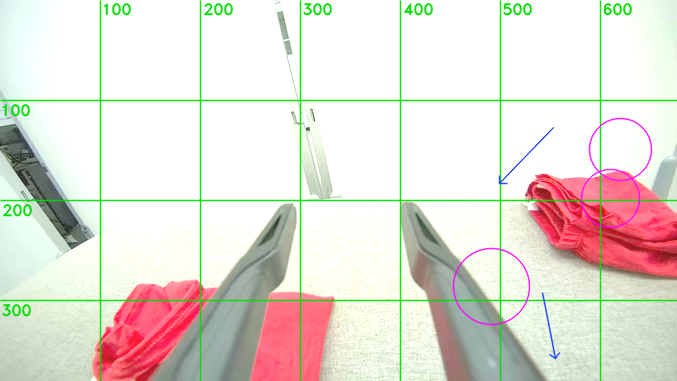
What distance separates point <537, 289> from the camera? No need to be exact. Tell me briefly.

Close to 0.24 m.

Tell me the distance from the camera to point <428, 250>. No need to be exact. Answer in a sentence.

It's about 0.08 m away.

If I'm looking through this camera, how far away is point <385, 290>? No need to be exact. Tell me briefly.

Around 0.27 m.

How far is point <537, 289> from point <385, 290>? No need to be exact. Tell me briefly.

0.14 m or so.

